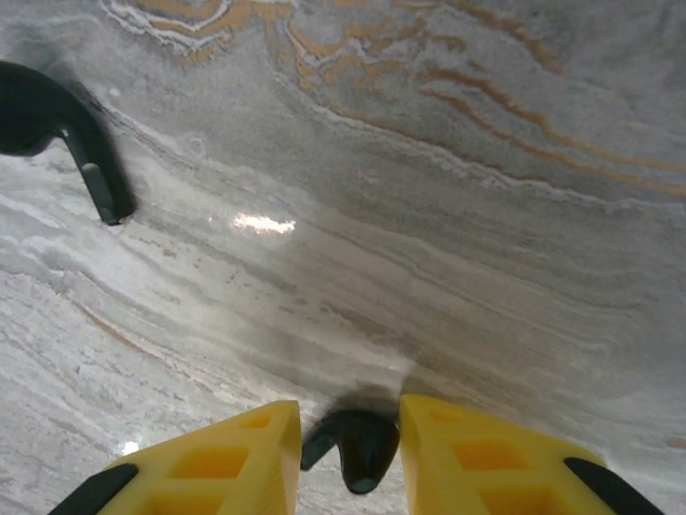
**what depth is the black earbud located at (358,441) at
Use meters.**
~0.093 m.

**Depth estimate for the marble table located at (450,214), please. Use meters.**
~0.070 m.

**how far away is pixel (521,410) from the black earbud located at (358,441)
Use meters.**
~0.035 m.

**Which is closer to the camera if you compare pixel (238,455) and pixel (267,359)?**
Pixel (238,455).

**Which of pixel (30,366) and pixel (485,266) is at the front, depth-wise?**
Pixel (485,266).

